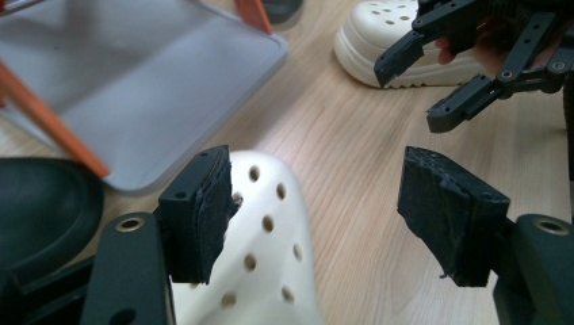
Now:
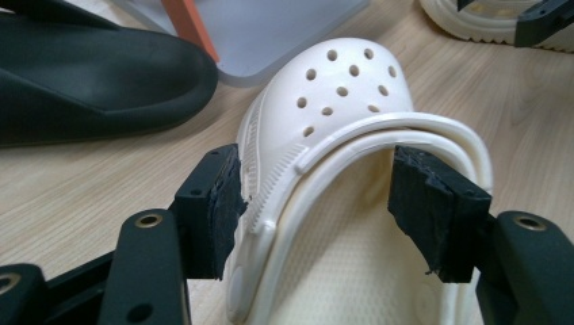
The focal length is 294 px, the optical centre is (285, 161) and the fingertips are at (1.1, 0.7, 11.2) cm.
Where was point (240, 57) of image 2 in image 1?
[134, 163]
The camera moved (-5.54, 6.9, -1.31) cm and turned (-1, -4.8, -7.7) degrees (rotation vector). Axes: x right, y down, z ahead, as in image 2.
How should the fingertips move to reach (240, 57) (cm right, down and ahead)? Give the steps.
In image 1: (134, 163)
Lens distortion: small
With the camera's turn undone = (134, 163) rotated by (1, 4.8, 7.7) degrees = (165, 140)
Shift in y = 140 - 57 = 83 px
Pixels from centre = 140 - 161 = -21 px
Depth = (focal length * move down - pixels from centre * move ahead) / shift = (294 * 6.9 - (-21) * (-1.31)) / 83 = (2028.6 - 27.51) / 83 = 2001.09 / 83 = 24.1 cm
Right of the camera = (x - centre x) * depth / focal length = (240 - 285) * 24.1 / 294 = -3.7 cm
Down from the camera = (y - centre y) * depth / focal length = (57 - 161) * 24.1 / 294 = -8.5 cm
From the fingertips = (right, down, depth) - fingertips = (-3.7, -8.5, 24.1) - (1.1, 0.7, 11.2) = (-4.8, -9.2, 12.9) cm
If I closed now, would that point be between the fingertips? no
